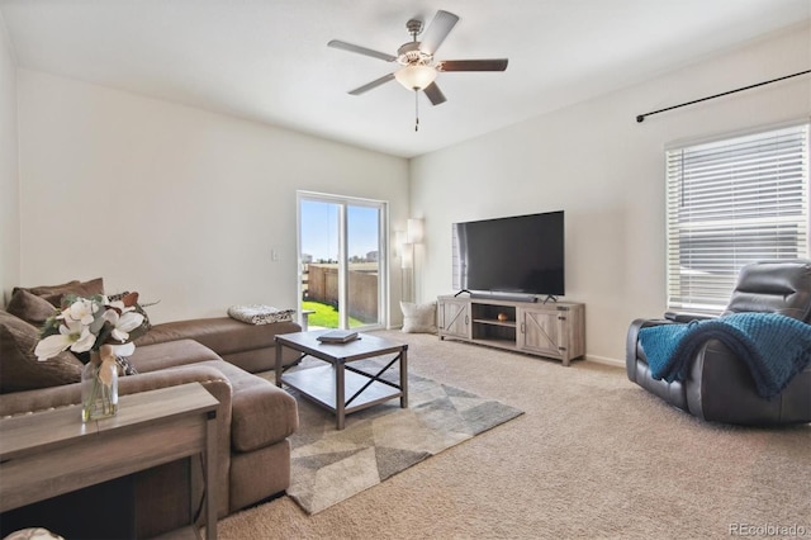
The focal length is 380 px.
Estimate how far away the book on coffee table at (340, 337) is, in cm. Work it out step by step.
Edge pixels: (317, 337), (358, 337)
Physical size ≈ 31.1 cm
Size in the image = 358 − 317 = 41 px
Distance = focal length × physical size / size in the image = 380 × 31.1 / 41 = 288.2 cm
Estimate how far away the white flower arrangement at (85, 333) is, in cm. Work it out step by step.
Edge pixels: (41, 330), (148, 330)
Physical size ≈ 32.8 cm
Size in the image = 148 − 41 = 107 px
Distance = focal length × physical size / size in the image = 380 × 32.8 / 107 = 116.5 cm
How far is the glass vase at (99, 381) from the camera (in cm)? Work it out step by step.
Edge pixels: (99, 349), (99, 419)
Physical size ≈ 21.7 cm
Size in the image = 419 − 349 = 70 px
Distance = focal length × physical size / size in the image = 380 × 21.7 / 70 = 117.8 cm
